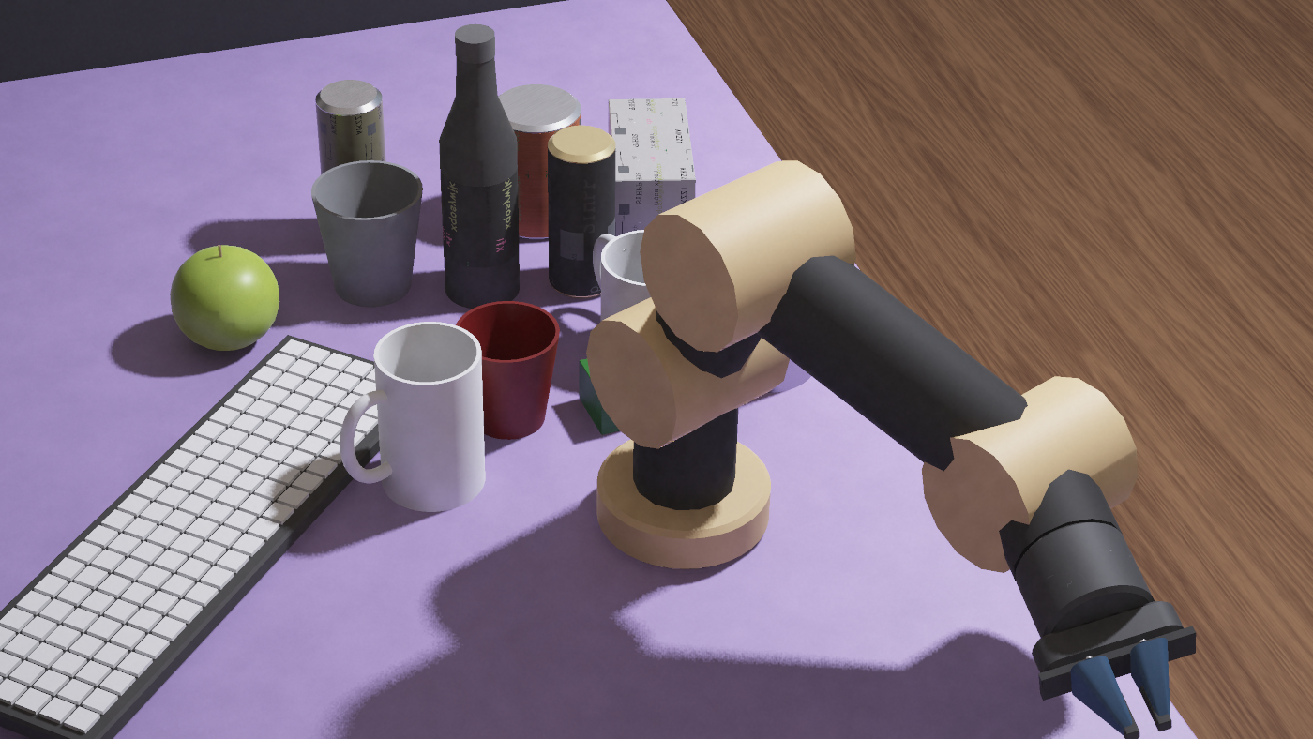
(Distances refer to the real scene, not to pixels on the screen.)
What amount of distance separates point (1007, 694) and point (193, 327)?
26.74 inches

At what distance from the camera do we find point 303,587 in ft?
5.494

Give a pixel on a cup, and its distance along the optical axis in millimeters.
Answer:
(514, 365), 1756 millimeters

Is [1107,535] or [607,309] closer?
[1107,535]

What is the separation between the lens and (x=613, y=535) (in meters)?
1.705

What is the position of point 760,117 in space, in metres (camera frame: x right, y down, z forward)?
(0.147, -0.358, 3.477)

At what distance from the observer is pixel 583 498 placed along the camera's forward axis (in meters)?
1.757

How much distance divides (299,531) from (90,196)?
496mm

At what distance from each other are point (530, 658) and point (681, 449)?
17.5 centimetres

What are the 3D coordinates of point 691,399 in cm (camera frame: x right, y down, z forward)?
(2.3, 1.9, 160.8)

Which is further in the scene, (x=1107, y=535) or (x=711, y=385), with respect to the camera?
(x=711, y=385)

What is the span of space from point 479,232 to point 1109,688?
0.679 meters

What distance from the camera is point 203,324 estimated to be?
6.067ft

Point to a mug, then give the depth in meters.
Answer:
(424, 417), 1.691 meters

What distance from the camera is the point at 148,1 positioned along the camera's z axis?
7.286ft

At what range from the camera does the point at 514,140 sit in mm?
1880

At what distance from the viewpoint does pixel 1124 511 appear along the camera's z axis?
2.786 meters

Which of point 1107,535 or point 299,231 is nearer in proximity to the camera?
point 1107,535

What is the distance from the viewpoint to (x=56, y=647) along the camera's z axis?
1602mm
